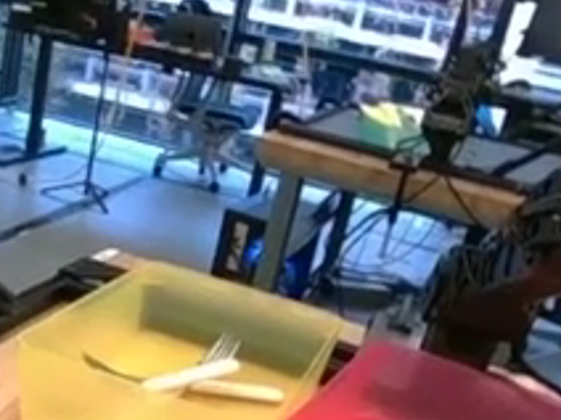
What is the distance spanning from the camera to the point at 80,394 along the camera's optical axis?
0.544m

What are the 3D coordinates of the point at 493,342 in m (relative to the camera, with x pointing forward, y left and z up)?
(0.730, -0.171, -0.111)

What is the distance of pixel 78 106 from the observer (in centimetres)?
480.7

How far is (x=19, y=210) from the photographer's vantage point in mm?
3700

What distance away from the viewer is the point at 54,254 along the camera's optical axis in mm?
3280

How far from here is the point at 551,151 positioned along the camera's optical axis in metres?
2.816

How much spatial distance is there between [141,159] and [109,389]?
4.284 metres

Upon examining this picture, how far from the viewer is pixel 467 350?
2.433ft

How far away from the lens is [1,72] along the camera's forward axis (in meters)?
4.888

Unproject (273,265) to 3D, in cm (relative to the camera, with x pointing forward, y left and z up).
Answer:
(217.8, 2.4, -14.3)

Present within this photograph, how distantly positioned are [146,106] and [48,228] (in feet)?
4.373

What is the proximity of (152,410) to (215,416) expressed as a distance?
4.3 centimetres

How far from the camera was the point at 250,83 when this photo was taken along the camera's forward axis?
420.0 centimetres

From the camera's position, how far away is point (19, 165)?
436.0cm

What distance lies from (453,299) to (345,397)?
11.8 cm

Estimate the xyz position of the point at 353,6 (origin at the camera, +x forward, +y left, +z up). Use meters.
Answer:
(4.523, -0.333, 0.998)

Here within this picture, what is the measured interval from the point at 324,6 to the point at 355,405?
158.58 inches
